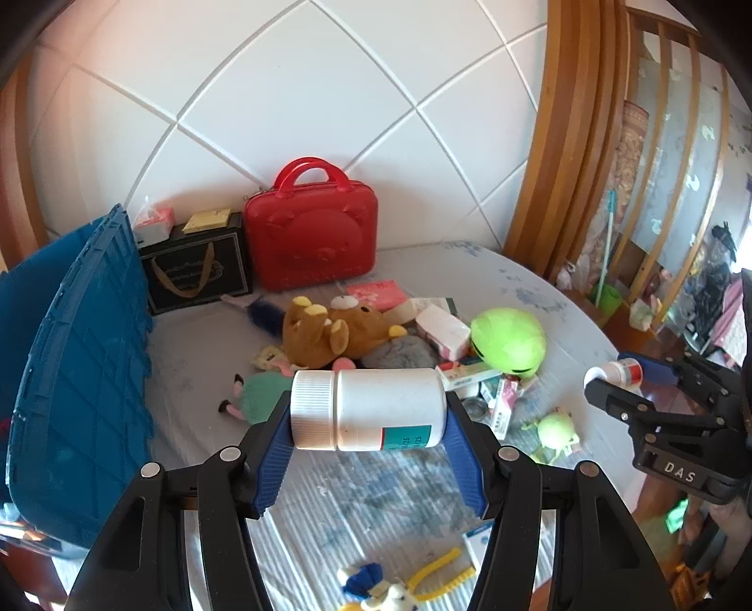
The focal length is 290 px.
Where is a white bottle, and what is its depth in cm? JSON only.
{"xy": [376, 409], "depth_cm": 9.8}
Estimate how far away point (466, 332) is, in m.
0.443
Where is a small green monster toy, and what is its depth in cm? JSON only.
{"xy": [555, 430], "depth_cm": 38.8}
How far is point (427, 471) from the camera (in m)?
0.387
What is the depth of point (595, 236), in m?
1.040
